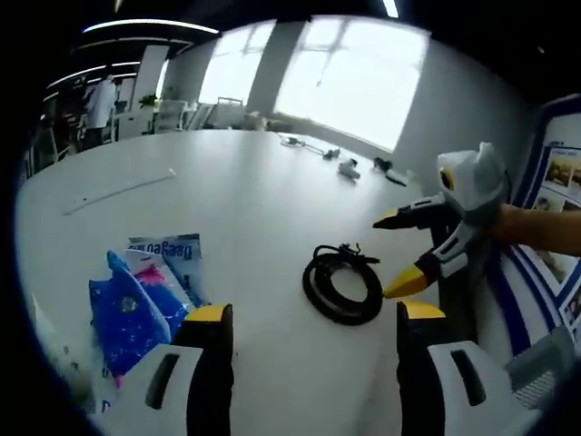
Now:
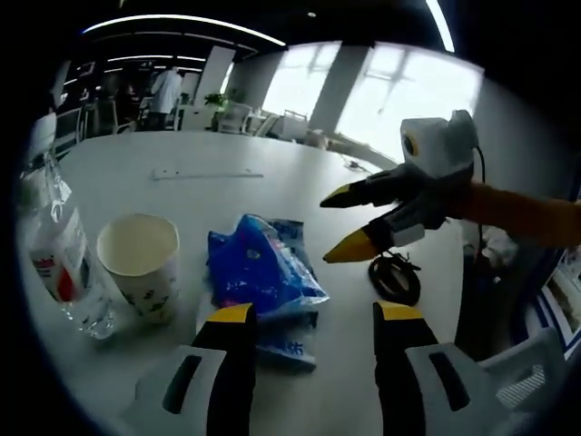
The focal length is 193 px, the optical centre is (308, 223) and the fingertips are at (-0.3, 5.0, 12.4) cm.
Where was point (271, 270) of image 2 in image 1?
[146, 326]
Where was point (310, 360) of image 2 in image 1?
out of view
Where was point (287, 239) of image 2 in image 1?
[179, 263]
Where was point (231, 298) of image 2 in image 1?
[119, 370]
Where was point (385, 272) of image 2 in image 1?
[326, 279]
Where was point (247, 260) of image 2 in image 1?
[123, 315]
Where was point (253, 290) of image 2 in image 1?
[134, 357]
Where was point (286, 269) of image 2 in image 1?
[162, 321]
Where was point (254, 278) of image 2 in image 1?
[131, 340]
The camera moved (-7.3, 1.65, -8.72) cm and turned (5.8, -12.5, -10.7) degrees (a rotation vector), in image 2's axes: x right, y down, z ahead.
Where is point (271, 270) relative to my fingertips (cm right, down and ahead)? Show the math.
Match in image 1: (146, 326)
Lens distortion: too large to triangulate
Depth ≈ 19.6 cm
Right of the camera = (x - centre x) × depth / focal length = (271 - 308) × 19.6 / 193 = -3.8 cm
Down from the camera = (y - centre y) × depth / focal length = (270 - 223) × 19.6 / 193 = 4.8 cm
Offset = (right, down, depth) - fingertips = (-3.8, 4.8, 19.6) - (-0.3, 5.0, 12.4) = (-3.5, -0.2, 7.2) cm
If I closed now, would that point be between the fingertips? no
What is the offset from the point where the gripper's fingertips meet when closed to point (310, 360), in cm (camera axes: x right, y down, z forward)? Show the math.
Match in image 1: out of view, so can't triangulate
Depth ≈ 13.6 cm
Right of the camera ≈ 0.2 cm
Down from the camera ≈ 11.8 cm
Offset = (right, down, depth) - fingertips = (0.2, 11.8, 13.6) - (-0.3, 5.0, 12.4) = (0.5, 6.8, 1.2) cm
If I closed now, would that point be between the fingertips? no
